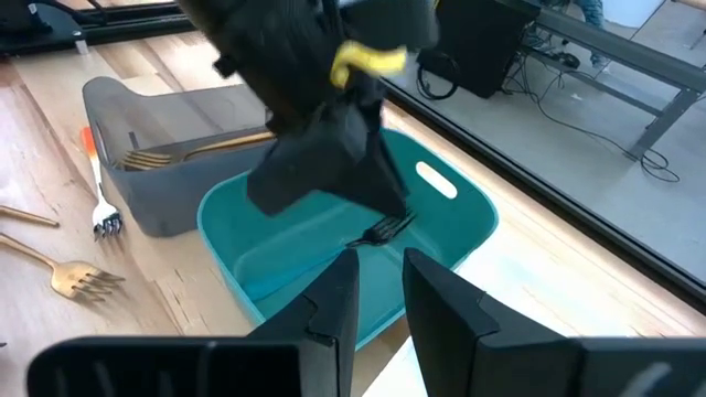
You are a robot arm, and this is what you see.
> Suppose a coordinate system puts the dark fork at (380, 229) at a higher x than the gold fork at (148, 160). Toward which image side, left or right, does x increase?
right
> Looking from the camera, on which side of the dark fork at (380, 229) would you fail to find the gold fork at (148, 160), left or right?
right
